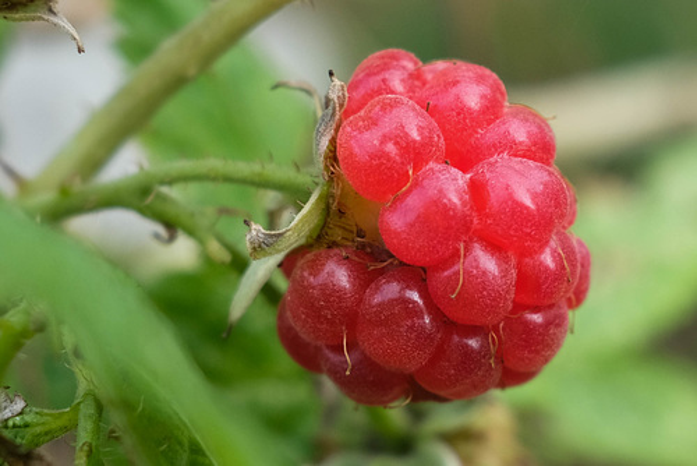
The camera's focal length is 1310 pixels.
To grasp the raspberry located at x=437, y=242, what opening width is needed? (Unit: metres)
0.016 m
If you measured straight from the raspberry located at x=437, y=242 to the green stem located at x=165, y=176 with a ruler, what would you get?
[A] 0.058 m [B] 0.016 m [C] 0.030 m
B
